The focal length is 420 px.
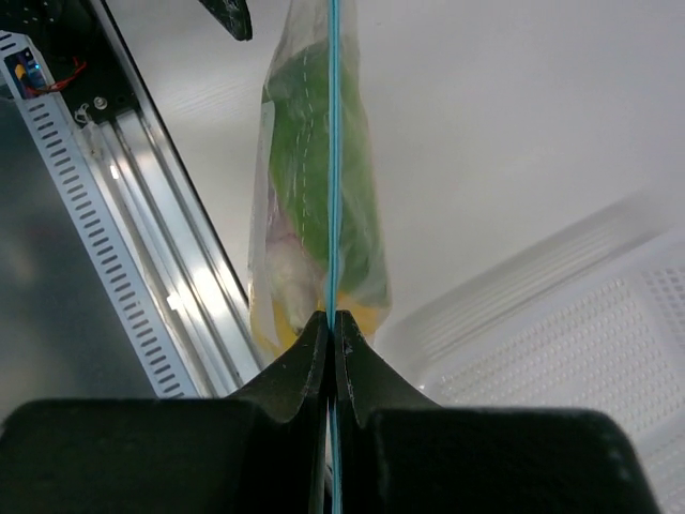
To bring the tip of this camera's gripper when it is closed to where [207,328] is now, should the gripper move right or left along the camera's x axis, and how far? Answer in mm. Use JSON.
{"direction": "left", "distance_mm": 145}

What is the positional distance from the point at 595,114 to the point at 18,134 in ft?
2.186

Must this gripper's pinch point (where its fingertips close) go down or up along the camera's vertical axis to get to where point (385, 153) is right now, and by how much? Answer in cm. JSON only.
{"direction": "up", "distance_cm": 14.3}

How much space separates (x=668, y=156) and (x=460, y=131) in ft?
0.860

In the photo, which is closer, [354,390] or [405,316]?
[354,390]

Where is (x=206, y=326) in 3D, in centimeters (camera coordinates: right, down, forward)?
(-14.9, 7.2, 45.9)

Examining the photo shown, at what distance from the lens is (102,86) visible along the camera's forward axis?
0.458m

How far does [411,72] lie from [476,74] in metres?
0.079

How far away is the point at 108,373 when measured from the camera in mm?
449

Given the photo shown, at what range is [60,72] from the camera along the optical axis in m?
0.454

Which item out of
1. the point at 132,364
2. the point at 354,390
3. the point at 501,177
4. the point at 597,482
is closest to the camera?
the point at 597,482

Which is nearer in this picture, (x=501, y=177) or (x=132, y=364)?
(x=132, y=364)

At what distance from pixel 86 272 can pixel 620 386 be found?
62.1 centimetres

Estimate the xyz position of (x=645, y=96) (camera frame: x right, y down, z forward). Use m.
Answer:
(0.373, -0.201, 0.510)

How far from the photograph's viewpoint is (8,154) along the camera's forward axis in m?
0.454

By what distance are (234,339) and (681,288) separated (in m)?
0.489

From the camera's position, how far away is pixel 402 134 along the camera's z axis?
48.6 cm

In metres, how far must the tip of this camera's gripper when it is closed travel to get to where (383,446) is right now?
0.116

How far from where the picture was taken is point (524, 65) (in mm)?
501

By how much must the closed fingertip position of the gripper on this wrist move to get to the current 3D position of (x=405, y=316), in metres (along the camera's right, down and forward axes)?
(0.075, 0.043, 0.326)

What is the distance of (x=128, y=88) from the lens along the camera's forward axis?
460 millimetres

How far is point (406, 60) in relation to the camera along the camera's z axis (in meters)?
0.490

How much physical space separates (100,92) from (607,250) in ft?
2.001

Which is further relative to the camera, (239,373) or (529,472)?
(239,373)

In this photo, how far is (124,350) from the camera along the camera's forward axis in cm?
45.2

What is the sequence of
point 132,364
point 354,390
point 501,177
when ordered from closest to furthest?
point 354,390, point 132,364, point 501,177

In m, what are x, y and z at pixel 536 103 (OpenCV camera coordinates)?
(0.233, -0.189, 0.499)
